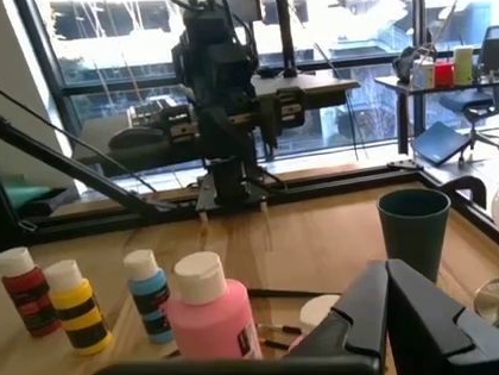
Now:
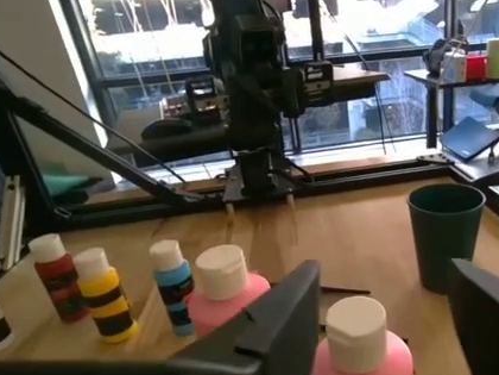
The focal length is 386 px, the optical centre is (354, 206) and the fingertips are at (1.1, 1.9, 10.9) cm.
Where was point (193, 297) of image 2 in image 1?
[170, 304]
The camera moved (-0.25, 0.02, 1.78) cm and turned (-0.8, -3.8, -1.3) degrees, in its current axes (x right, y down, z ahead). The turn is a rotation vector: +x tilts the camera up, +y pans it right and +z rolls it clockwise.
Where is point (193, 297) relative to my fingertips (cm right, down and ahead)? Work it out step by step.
Match in image 1: (170, 304)
Lens distortion: small
With the camera's turn undone = (170, 304) rotated by (0.8, 3.8, 1.3) degrees = (199, 292)
Disparity in x = 199 − 193 = 6 px, too small to triangulate
Estimated depth ≈ 23.4 cm
Right of the camera = (x − centre x) × depth ÷ focal length = (193 − 354) × 23.4 ÷ 386 = -9.8 cm
Down from the camera = (y − centre y) × depth ÷ focal length = (297 − 206) × 23.4 ÷ 386 = 5.5 cm
From the fingertips = (right, down, depth) − fingertips = (-9.8, 5.5, 23.4) − (1.1, 1.9, 10.9) = (-10.9, 3.6, 12.5) cm
Between the fingers? no
